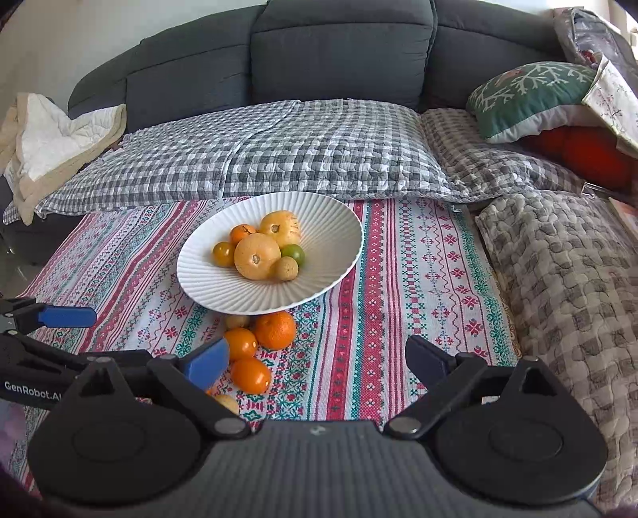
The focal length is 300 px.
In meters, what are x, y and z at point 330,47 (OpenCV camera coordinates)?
(0.041, -0.667, 0.705)

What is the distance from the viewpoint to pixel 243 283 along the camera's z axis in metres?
0.32

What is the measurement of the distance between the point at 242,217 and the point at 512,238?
1.158ft

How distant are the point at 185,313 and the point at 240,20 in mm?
1065

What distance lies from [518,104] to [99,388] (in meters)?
0.58

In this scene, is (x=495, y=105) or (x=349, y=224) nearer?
(x=349, y=224)

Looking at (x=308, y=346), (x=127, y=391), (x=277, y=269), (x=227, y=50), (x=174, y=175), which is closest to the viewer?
(x=127, y=391)

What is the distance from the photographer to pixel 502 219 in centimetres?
32.1

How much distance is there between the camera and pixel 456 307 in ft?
0.87

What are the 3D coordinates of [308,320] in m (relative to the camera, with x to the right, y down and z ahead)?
(-0.008, 0.049, 0.288)

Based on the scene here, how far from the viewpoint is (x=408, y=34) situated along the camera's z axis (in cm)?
62.6

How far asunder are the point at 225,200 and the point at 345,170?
207mm

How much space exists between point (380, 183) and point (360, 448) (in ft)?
1.33

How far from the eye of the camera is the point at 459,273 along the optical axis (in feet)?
1.02

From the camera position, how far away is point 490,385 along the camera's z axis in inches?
2.88

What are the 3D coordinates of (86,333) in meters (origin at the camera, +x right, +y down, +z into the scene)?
(-0.298, 0.082, 0.292)

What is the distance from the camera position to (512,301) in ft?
0.92

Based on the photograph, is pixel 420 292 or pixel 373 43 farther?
pixel 373 43

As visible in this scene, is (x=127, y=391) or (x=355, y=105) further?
(x=355, y=105)

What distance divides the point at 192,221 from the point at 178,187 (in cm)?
9.9

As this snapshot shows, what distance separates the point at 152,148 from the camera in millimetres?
582

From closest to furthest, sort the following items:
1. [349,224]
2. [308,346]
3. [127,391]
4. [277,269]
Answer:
[127,391]
[308,346]
[277,269]
[349,224]

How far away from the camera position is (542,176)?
0.35m
